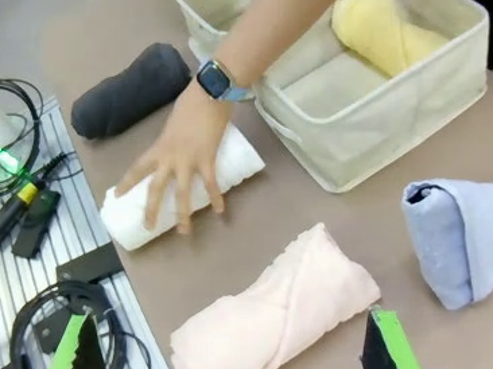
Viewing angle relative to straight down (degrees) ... 36
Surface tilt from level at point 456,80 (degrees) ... 89
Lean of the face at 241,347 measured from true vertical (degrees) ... 59
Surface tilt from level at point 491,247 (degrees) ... 71
